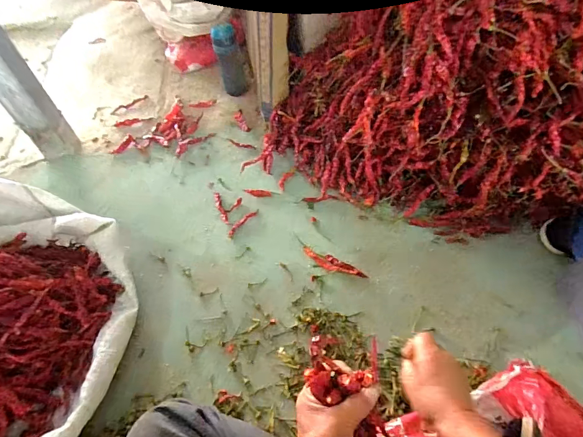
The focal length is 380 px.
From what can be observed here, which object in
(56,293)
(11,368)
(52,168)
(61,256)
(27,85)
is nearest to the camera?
(11,368)

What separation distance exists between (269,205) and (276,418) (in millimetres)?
439

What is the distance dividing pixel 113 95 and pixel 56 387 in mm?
976

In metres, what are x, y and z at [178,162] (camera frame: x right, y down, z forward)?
(-0.300, -0.149, 1.001)

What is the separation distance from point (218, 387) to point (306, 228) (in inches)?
13.93

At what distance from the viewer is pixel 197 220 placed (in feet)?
2.806

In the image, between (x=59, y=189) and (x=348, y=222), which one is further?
(x=59, y=189)

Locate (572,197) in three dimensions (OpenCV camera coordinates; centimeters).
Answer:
(51.3, -3.9, 68.9)

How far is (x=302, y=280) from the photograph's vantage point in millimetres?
737

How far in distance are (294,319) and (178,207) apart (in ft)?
1.315

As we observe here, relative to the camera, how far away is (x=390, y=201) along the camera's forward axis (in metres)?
0.818

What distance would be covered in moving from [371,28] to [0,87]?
86.5cm

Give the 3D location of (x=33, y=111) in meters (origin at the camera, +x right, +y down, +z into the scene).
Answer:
(-0.665, -0.277, 0.972)

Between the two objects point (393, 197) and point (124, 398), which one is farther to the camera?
point (393, 197)

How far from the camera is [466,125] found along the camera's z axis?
72.2 centimetres

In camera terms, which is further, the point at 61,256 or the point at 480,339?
the point at 61,256

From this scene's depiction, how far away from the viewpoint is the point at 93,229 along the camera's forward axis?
0.779 meters

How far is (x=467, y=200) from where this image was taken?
2.483ft

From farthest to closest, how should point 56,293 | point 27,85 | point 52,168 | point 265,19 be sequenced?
point 52,168 → point 27,85 → point 265,19 → point 56,293

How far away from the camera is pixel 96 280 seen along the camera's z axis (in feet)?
2.437

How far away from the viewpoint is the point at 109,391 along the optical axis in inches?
24.94

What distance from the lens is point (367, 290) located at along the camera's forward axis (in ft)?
2.330

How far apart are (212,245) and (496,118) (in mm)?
598
